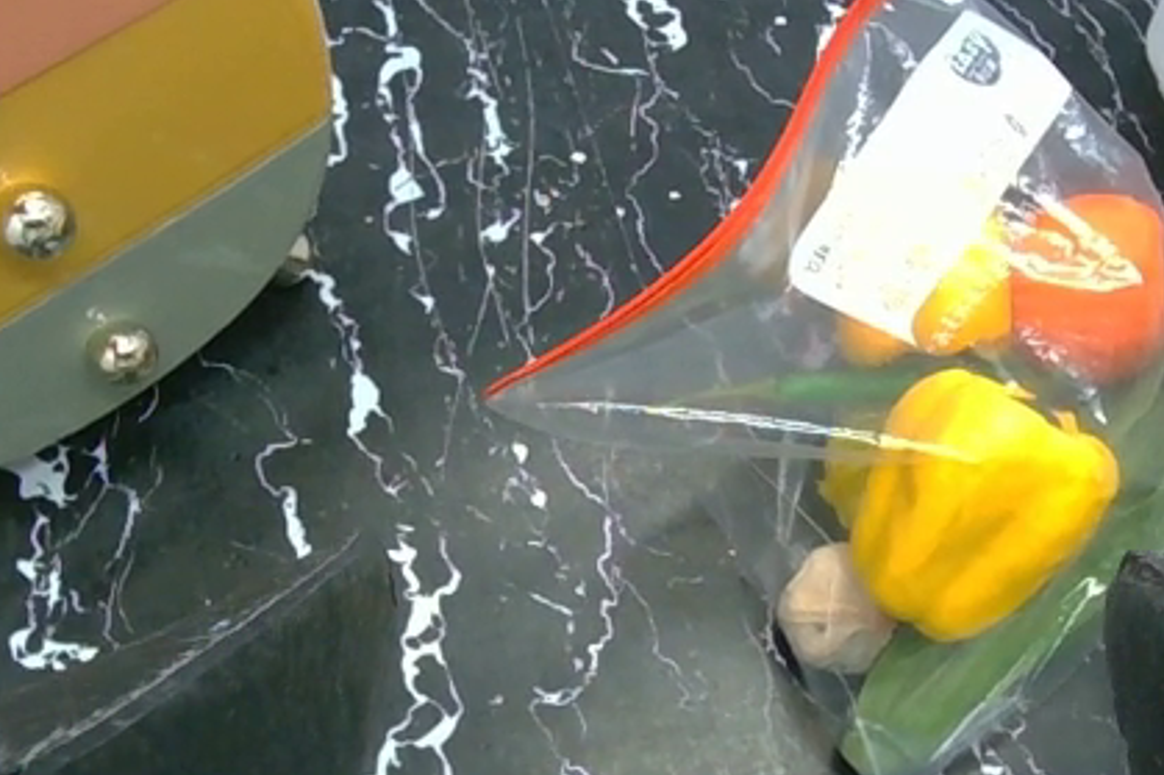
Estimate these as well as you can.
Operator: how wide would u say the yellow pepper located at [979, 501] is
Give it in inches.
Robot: 3.3 inches
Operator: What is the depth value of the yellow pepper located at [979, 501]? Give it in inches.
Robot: 15.0 inches
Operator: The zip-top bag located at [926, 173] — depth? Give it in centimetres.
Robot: 42.9 centimetres
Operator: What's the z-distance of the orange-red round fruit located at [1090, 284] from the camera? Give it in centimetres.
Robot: 42.8 centimetres
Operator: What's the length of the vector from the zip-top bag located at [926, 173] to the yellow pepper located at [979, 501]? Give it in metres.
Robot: 0.124 metres
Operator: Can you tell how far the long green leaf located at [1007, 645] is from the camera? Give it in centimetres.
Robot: 41.9 centimetres
